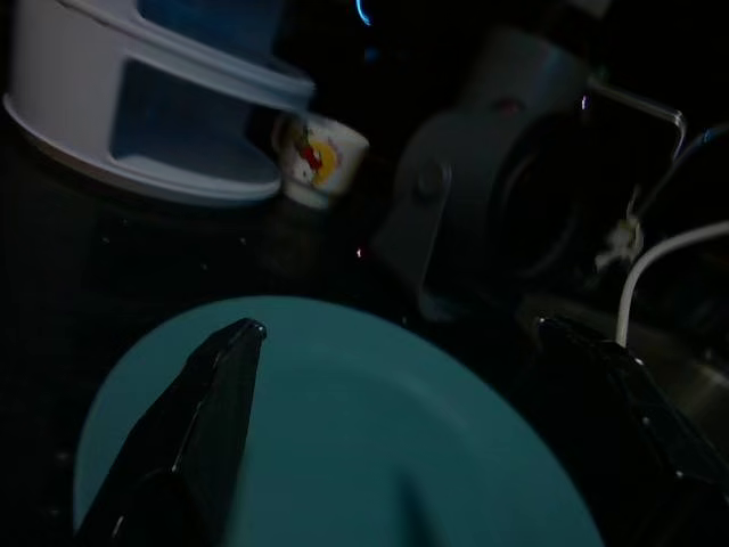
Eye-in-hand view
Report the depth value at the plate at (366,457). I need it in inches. 8.6 inches.
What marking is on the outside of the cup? The cup has a colourful cartoon-like picture with red and yellow on it.
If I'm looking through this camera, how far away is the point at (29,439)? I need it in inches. 6.4 inches.
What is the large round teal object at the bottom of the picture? A plate
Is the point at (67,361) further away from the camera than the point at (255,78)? No.
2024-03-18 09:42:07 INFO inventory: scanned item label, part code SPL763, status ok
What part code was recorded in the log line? SPL763
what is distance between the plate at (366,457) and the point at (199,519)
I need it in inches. 6.4 inches.
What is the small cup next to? The small cup is next to the pale tiered holder with open compartments.
